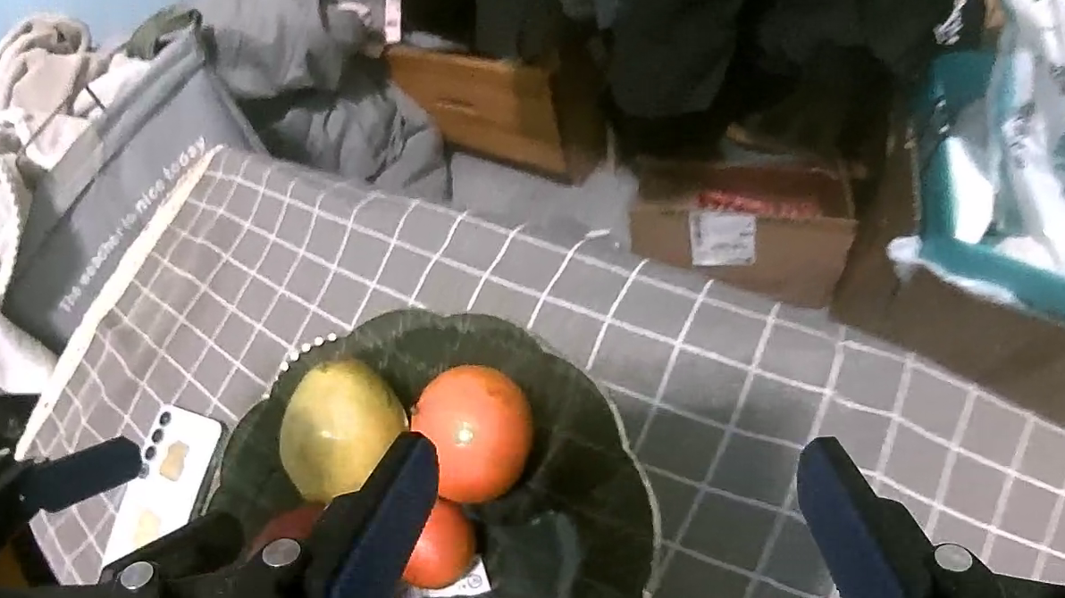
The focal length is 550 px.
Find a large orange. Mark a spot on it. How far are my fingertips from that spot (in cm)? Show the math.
Where the fingertips would meet: at (620, 452), depth: about 12.9 cm
Large orange: at (477, 422), depth: about 23.2 cm
Ahead = object depth - fingertip depth = 23.2 - 12.9 = 10.3 cm
Right of the fingertips: about -6.1 cm
Down from the fingertips: about 1.7 cm
Straight-line distance = sqrt(ahead^2 + right^2 + down^2) = sqrt(10.3^2 + (-6.1)^2 + 1.7^2) = 12.1 cm
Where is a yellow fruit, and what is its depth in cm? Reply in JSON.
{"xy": [343, 418], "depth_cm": 23.9}
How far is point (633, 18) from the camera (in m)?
0.405
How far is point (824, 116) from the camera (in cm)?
73.9
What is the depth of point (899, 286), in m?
0.416
